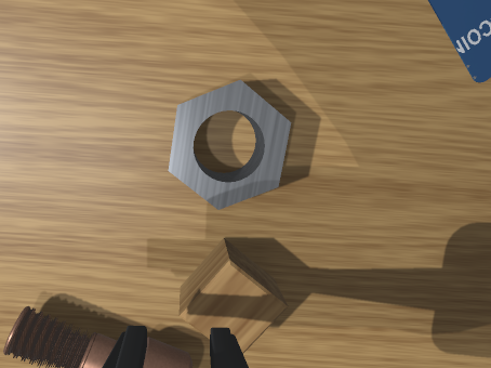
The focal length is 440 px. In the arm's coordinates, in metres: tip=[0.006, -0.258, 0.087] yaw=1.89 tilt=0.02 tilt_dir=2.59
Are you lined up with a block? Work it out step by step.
Block: pixel (230, 296)
Spot straight below the gripper: (180, 272)
Gap right in the image: about 0.018 m
Gap up in the image: about 0.003 m
Image right, in the arm's axes = (cos(yaw), sin(yaw)) = (cos(1.89), sin(1.89)) = (-0.314, 0.949)
Image up, in the arm's axes = (-sin(yaw), cos(yaw)) = (-0.949, -0.314)
Move = gap right * image right + gap up * image up = 0.018 * (-0.314, 0.949) + 0.003 * (-0.949, -0.314) = (-0.008, 0.016) m
Goal = tip + move = (0.006, -0.258) + (-0.008, 0.016) = (-0.002, -0.242) m
Length of the move = sqrt((-0.008)^2 + 0.016^2) = 0.018 m
Lined up (within 0.02 m)? 0.018 < 0.02, so yes
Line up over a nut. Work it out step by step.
Nut: pixel (257, 166)
Spot straight below the gripper: (180, 272)
Gap right in the image: about 0.025 m
Gap up in the image: about 0.047 m
Image right, in the arm's axes = (cos(yaw), sin(yaw)) = (cos(1.89), sin(1.89)) = (-0.314, 0.949)
Image up, in the arm's axes = (-sin(yaw), cos(yaw)) = (-0.949, -0.314)
Move = gap right * image right + gap up * image up = 0.025 * (-0.314, 0.949) + 0.047 * (-0.949, -0.314) = (-0.052, 0.009) m
Goal = tip + move = (0.006, -0.258) + (-0.052, 0.009) = (-0.046, -0.249) m
Length of the move = sqrt((-0.052)^2 + 0.009^2) = 0.053 m
Lined up before moving (within 0.02 m)? 0.053 >= 0.02, so no
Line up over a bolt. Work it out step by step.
Bolt: pixel (92, 354)
Spot straight below the gripper: (180, 272)
Gap right in the image: about -0.033 m
Gap up in the image: about -0.023 m
Image right, in the arm's axes = (cos(yaw), sin(yaw)) = (cos(1.89), sin(1.89)) = (-0.314, 0.949)
Image up, in the arm's axes = (-sin(yaw), cos(yaw)) = (-0.949, -0.314)
Move = gap right * image right + gap up * image up = -0.033 * (-0.314, 0.949) + (-0.023) * (-0.949, -0.314) = (0.032, -0.024) m
Goal = tip + move = (0.006, -0.258) + (0.032, -0.024) = (0.038, -0.282) m
Length of the move = sqrt(0.032^2 + (-0.024)^2) = 0.040 m
Lined up before moving (within 0.02 m)? 0.040 >= 0.02, so no
